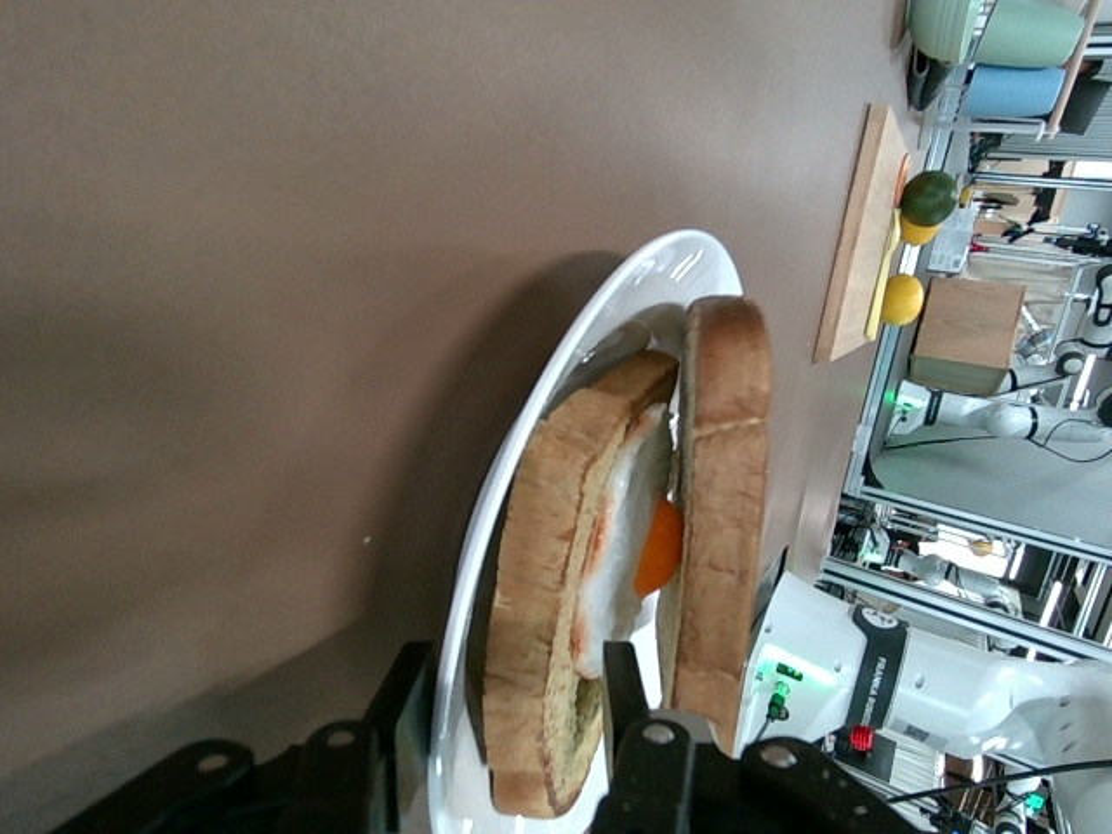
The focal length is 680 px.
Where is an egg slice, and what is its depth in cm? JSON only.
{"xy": [608, 603], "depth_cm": 19.2}
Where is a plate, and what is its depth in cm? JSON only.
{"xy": [635, 313], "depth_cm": 21.1}
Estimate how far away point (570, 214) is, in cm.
19.9
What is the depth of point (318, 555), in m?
0.143
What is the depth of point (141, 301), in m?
0.099
